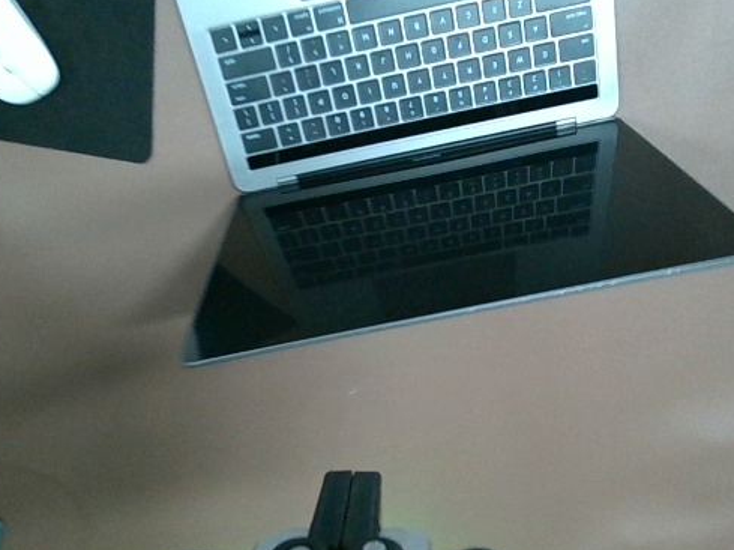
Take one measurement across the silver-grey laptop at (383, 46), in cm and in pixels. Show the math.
True span ≈ 30.4 cm
Edge pixels: (195, 55), (614, 36)
Span in the image = √((614 − 195)² + (55 − 36)²) = 419 px
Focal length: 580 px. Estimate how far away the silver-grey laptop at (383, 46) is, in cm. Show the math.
Distance = focal length × true span ÷ span in the image = 580 × 30.4 ÷ 419 = 42.1 cm
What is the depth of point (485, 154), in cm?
43.7
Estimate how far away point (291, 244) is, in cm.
37.3
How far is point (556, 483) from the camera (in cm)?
58.8
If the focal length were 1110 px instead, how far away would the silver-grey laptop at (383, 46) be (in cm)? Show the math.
Distance = focal length × true span ÷ span in the image = 1110 × 30.4 ÷ 419 = 80.5 cm
